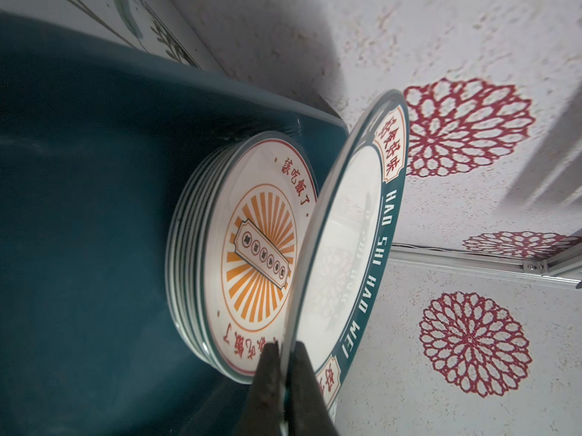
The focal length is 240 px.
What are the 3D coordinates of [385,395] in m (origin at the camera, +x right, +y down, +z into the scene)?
(0.239, 0.420, 0.627)

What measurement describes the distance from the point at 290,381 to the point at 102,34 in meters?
0.186

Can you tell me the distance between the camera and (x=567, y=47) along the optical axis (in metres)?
0.176

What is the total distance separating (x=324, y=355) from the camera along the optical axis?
171mm

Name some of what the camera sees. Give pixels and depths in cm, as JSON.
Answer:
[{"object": "bin", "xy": [68, 189], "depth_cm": 11.7}, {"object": "teal-rimmed plate", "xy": [348, 242], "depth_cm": 17.5}]

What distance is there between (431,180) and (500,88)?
166 mm

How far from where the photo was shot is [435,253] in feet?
2.148

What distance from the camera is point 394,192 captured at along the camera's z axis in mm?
201

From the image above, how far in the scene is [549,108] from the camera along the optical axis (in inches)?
8.75

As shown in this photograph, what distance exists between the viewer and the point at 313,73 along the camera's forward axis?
23.5cm

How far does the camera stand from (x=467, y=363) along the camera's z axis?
581 mm

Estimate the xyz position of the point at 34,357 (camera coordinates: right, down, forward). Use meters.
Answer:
(-0.120, 0.061, 0.111)

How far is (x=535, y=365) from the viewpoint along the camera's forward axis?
53.6 cm

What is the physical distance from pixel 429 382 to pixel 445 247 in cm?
31.0

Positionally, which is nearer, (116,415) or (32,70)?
(32,70)

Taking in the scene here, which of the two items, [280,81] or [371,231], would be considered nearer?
[371,231]

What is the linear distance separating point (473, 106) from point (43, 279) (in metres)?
0.340

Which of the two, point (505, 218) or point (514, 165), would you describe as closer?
point (514, 165)
